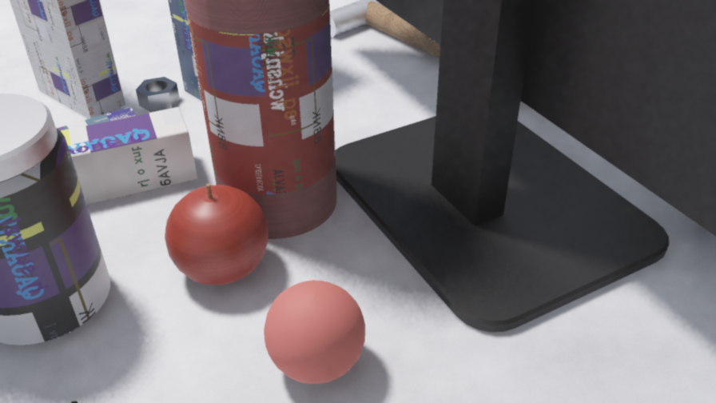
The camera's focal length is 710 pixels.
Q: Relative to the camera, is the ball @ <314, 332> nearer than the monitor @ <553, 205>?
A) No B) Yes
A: B) Yes
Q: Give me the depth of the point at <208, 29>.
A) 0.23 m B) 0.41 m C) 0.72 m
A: B) 0.41 m
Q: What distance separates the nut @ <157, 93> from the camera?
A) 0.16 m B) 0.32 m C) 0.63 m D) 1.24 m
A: C) 0.63 m
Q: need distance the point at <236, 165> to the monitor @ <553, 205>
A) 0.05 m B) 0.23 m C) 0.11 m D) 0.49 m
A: B) 0.23 m
